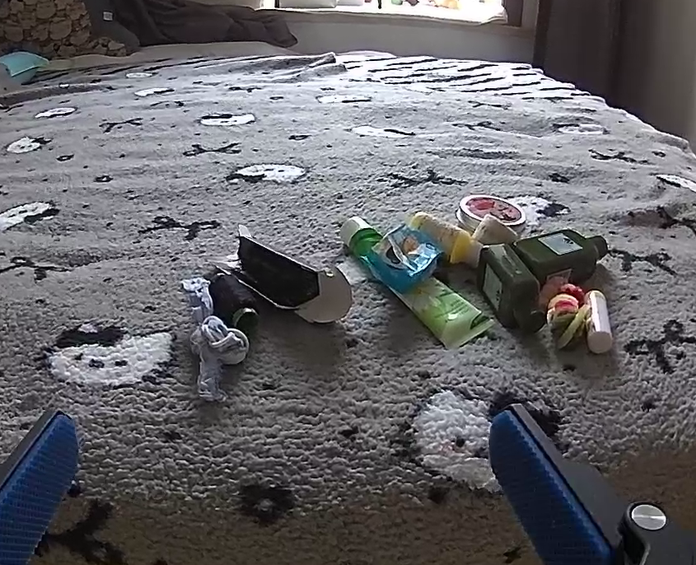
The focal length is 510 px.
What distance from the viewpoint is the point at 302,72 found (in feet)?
3.50

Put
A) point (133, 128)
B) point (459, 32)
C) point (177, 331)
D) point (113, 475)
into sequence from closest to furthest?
1. point (113, 475)
2. point (177, 331)
3. point (133, 128)
4. point (459, 32)

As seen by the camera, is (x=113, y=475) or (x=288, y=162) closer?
(x=113, y=475)

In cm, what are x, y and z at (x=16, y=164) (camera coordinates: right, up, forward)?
(-51.3, 18.5, 65.6)

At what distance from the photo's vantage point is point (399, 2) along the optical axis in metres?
2.31

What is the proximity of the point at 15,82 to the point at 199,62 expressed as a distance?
21.44 inches

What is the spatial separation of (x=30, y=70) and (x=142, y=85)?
0.51 m

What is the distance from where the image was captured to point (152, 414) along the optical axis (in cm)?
28.6

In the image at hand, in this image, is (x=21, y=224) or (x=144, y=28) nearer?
(x=21, y=224)

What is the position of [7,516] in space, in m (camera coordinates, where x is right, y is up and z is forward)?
(-0.060, -0.043, 0.069)

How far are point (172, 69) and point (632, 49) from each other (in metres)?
1.71

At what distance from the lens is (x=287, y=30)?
166.7cm

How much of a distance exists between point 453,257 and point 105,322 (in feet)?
0.97

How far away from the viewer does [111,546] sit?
0.24 metres

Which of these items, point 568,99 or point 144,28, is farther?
point 144,28

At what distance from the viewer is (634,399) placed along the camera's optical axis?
306 millimetres

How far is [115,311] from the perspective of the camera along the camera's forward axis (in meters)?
0.36

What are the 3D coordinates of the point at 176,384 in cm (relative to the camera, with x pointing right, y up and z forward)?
(-10.9, -6.6, 30.9)

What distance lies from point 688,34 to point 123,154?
6.185 ft

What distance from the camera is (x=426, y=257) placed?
1.341 feet

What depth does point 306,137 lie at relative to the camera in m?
0.72

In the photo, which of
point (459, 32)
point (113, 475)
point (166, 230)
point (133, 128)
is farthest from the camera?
point (459, 32)

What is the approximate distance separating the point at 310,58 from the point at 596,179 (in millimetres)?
850
